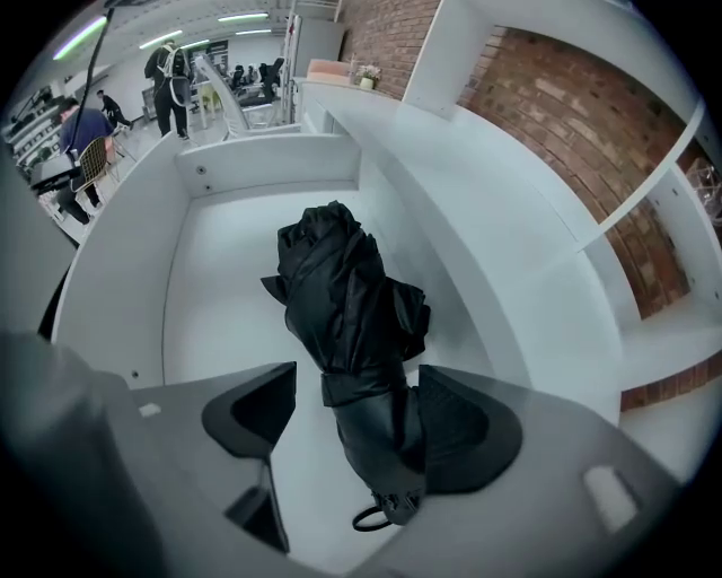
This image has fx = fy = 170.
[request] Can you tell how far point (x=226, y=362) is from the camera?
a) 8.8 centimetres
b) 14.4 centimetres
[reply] b) 14.4 centimetres
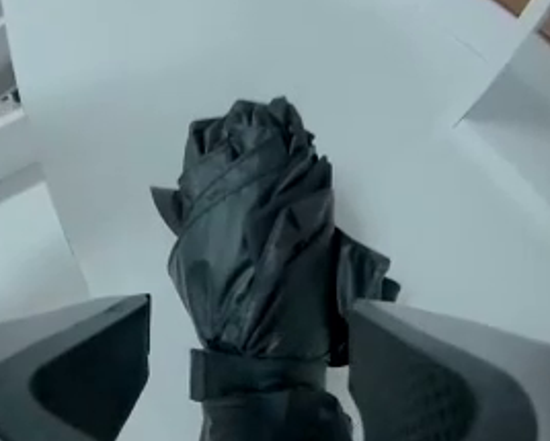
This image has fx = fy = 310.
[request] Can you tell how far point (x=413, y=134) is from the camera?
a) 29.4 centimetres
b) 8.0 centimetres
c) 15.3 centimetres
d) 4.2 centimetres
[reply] a) 29.4 centimetres
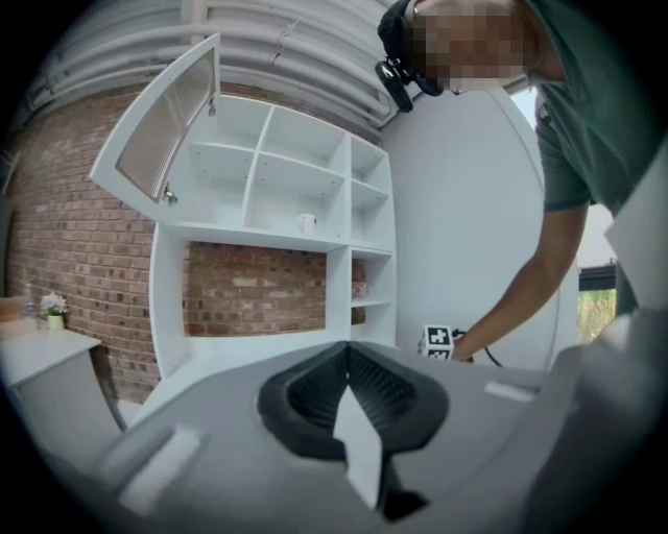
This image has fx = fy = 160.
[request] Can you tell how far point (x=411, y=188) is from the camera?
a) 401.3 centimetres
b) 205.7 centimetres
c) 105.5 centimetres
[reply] c) 105.5 centimetres
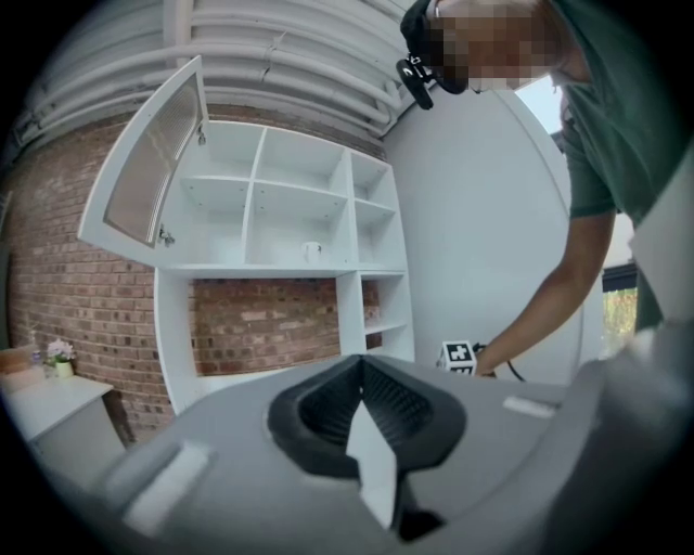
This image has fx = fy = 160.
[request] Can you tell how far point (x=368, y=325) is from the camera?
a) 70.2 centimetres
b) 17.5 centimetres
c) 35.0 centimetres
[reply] a) 70.2 centimetres
